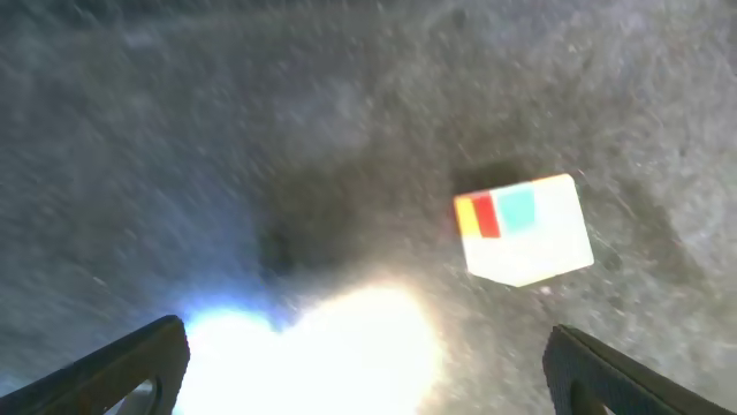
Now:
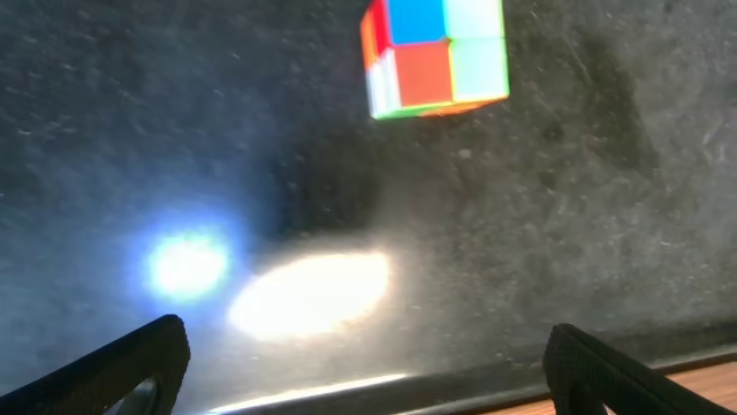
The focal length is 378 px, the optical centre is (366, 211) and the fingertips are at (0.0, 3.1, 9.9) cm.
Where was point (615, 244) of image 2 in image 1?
[684, 352]
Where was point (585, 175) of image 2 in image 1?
[646, 295]
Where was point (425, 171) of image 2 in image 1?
[516, 309]
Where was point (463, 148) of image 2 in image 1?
[543, 285]
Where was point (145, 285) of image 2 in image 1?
out of view
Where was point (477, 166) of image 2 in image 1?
[557, 299]
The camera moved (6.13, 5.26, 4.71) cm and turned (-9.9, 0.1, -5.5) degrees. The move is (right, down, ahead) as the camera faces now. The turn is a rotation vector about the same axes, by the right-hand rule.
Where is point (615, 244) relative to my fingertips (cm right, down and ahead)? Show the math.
Same point in image 1: (684, 352)
Lens distortion: small
Without the rotation = (684, 352) rotated by (9.9, -0.1, 5.5) degrees = (655, 309)
Shift in y = 309 - 244 = 65 px
Pixels from centre = 309 - 211 = 98 px
Depth = (focal length * move down - pixels from centre * move ahead) / shift = (378 * 5.26 - 98 * 4.71) / 65 = (1988.28 - 461.58) / 65 = 1526.7 / 65 = 23.5 cm
Right of the camera = (x - centre x) * depth / focal length = (615 - 366) * 23.5 / 378 = 15.5 cm
Down from the camera = (y - centre y) * depth / focal length = (244 - 211) * 23.5 / 378 = 2.1 cm
Offset = (right, down, depth) - fingertips = (15.5, 2.1, 23.5) - (0.0, 3.1, 9.9) = (15.5, -1.0, 13.6) cm
Would the fingertips close on that exact spot? no
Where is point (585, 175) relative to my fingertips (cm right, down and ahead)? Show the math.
Same point in image 1: (646, 295)
Lens distortion: small
Without the rotation = (646, 295) rotated by (9.9, -0.1, 5.5) degrees = (631, 254)
Shift in y = 254 - 175 = 79 px
Pixels from centre = 254 - 211 = 43 px
Depth = (focal length * move down - pixels from centre * move ahead) / shift = (378 * 5.26 - 43 * 4.71) / 79 = (1988.28 - 202.53) / 79 = 1785.75 / 79 = 22.6 cm
Right of the camera: about 13.2 cm
Down from the camera: about -2.1 cm
Offset = (right, down, depth) - fingertips = (13.2, -2.1, 22.6) - (0.0, 3.1, 9.9) = (13.2, -5.2, 12.7) cm
Would the fingertips close on that exact spot? no
